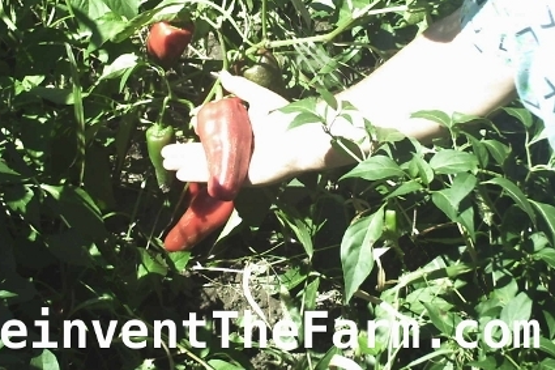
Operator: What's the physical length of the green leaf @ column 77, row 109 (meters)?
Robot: 0.15 metres.
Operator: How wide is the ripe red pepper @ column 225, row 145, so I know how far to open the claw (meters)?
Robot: 0.05 metres.
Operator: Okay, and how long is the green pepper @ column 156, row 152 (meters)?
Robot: 0.08 metres.
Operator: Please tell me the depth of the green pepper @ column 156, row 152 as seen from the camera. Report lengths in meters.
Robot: 1.70 metres.
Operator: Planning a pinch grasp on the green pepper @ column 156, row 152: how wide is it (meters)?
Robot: 0.03 metres.
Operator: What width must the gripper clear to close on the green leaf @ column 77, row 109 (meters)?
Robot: 0.01 metres.
